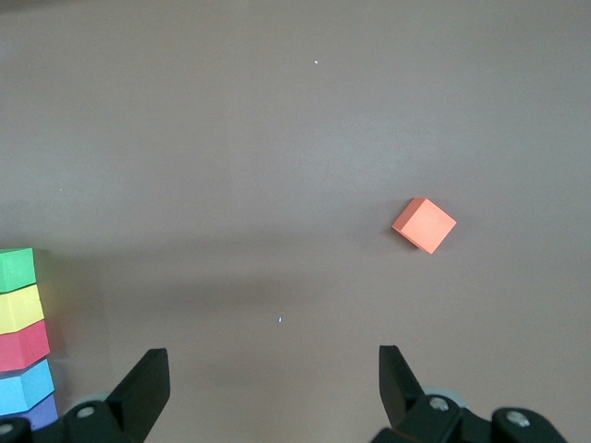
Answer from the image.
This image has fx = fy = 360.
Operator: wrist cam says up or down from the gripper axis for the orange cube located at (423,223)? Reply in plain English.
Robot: The answer is up.
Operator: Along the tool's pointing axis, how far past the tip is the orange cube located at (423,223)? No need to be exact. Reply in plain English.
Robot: About 37 centimetres along the axis.
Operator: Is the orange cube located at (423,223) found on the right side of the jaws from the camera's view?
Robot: yes
